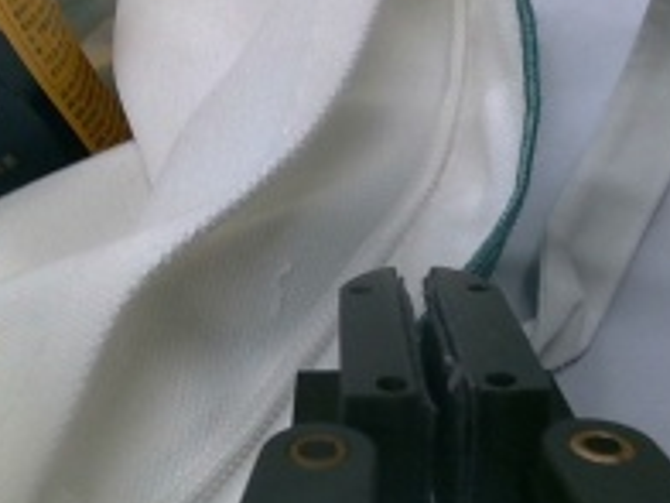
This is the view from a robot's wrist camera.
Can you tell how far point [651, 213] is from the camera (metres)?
I'd say 0.192m.
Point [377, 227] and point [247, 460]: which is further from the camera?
Point [377, 227].
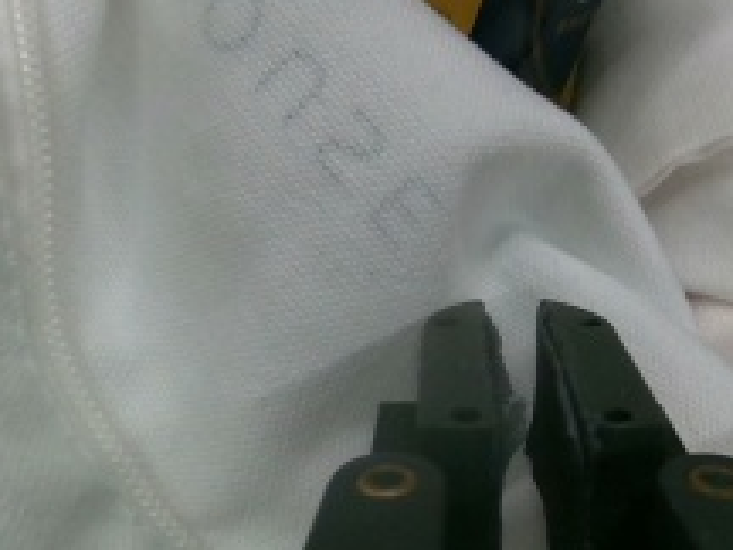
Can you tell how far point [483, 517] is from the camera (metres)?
I'd say 0.074m.
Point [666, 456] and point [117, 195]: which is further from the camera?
Point [117, 195].
